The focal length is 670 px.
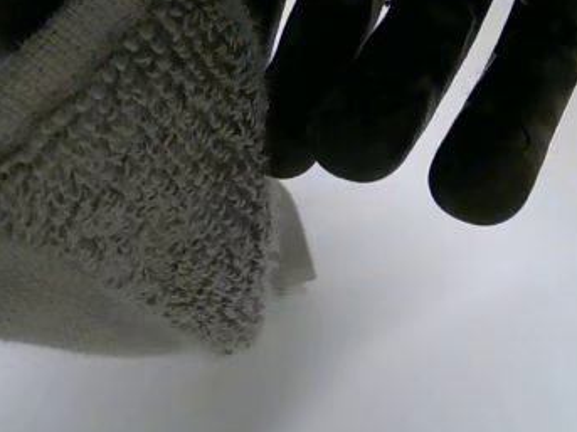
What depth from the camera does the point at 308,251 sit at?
282 mm

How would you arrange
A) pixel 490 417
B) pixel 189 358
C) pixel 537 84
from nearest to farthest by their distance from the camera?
pixel 537 84
pixel 189 358
pixel 490 417

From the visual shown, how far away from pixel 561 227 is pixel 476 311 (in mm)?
117

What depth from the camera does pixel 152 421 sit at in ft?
0.679

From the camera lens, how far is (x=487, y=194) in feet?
0.365

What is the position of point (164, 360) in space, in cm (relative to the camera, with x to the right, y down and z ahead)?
(-4.2, 4.8, 22.0)

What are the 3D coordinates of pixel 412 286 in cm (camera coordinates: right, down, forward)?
(5.7, 3.2, 30.5)

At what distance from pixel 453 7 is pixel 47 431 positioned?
15.6cm

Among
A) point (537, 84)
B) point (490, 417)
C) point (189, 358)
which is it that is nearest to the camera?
point (537, 84)

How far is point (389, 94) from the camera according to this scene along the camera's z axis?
0.369 feet

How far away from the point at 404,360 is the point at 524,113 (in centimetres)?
18.3

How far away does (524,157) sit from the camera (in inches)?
4.35

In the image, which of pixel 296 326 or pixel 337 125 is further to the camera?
pixel 296 326

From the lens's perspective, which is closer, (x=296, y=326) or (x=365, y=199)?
(x=296, y=326)

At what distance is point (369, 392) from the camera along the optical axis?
25.8cm

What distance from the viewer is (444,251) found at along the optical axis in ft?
1.087

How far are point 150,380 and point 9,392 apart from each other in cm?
4.4

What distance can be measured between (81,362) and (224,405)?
0.050 m

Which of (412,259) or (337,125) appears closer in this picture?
(337,125)

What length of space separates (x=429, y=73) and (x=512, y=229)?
0.908ft

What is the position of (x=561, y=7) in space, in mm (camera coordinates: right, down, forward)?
(45, -35, 112)

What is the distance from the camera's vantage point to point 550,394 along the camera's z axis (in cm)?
31.3

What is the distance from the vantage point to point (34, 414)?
0.619 ft
